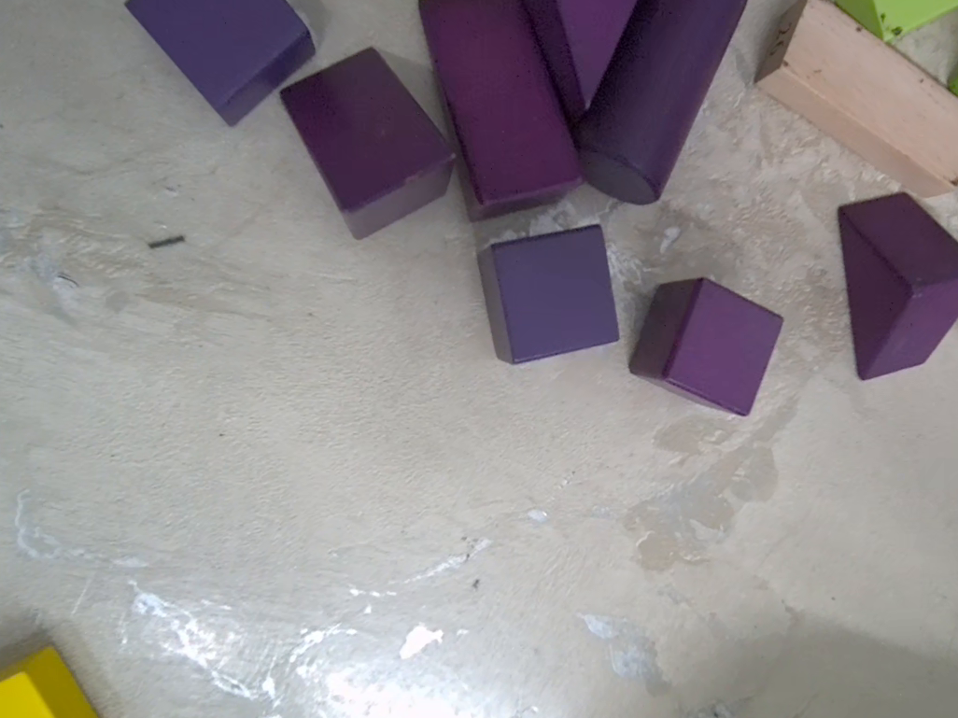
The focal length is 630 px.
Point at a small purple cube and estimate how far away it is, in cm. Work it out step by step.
Pixel: (706, 344)
Opposite edges: (686, 395), (727, 288)
Apparent span = √((727 - 686)² + (395 - 288)²) = 115 px
True span ≈ 3.0 cm
Depth = focal length × true span / apparent span = 630 × 3.0 / 115 = 16.4 cm
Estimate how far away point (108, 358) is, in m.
0.168
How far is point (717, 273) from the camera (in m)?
0.207
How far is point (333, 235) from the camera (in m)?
0.178
